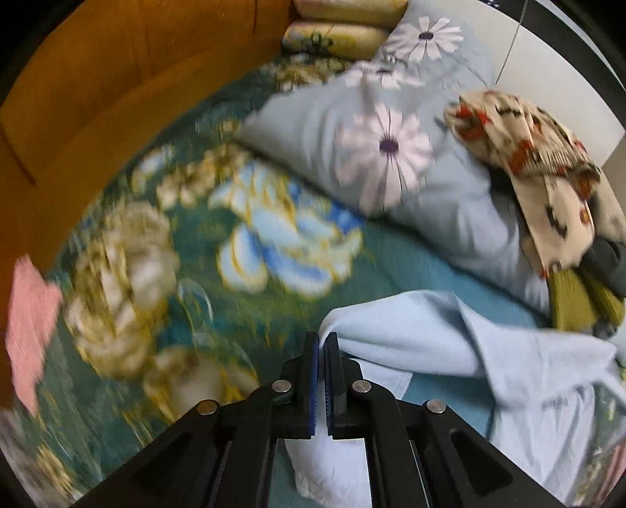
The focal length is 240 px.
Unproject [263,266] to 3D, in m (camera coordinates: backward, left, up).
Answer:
(-0.270, 0.059, 0.007)

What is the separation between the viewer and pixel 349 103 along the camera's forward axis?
31.9 centimetres

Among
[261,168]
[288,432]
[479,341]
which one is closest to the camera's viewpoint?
[288,432]

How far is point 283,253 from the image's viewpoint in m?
0.278

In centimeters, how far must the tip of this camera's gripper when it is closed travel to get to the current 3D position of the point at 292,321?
11.8

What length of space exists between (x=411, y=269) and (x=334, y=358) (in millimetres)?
212

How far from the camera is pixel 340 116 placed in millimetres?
302

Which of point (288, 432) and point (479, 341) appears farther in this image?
point (479, 341)

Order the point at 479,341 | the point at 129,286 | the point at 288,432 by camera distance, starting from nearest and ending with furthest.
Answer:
the point at 288,432
the point at 479,341
the point at 129,286

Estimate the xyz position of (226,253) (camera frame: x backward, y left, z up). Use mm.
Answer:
(-276, 106, 23)

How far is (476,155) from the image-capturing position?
10.55 inches

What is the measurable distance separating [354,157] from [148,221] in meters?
0.308

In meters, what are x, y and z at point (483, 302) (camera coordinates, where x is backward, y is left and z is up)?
(-0.259, -0.224, -0.041)

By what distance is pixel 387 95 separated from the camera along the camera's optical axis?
337mm

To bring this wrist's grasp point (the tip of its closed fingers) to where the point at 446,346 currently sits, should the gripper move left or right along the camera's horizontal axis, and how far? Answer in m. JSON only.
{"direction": "right", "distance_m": 0.106}

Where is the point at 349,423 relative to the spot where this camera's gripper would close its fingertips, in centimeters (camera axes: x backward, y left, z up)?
(6.7, -1.1, -1.2)

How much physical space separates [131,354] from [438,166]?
17.99 inches

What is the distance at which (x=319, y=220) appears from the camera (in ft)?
0.986

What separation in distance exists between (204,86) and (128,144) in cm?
21.3

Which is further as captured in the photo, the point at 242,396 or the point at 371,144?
the point at 371,144

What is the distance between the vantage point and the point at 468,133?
266 mm

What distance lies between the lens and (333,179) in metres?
0.296

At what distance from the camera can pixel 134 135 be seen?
0.295 meters

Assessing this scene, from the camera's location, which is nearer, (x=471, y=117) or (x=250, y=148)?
(x=471, y=117)

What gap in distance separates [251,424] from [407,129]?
383 mm

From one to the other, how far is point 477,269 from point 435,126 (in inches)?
9.30

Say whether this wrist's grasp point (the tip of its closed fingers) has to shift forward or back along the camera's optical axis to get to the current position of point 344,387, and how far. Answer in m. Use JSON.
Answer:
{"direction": "back", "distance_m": 0.052}
